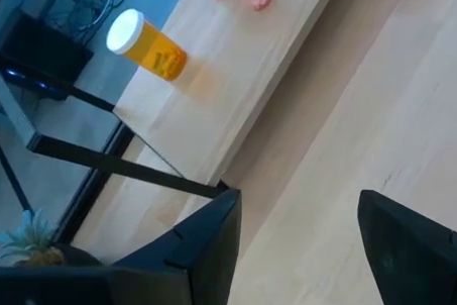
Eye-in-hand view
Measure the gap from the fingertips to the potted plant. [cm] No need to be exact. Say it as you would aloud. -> Thirty-five centimetres
